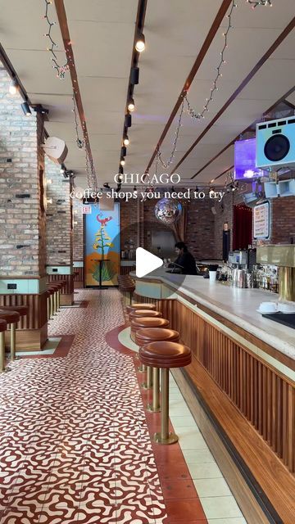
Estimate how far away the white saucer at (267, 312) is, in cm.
216.8
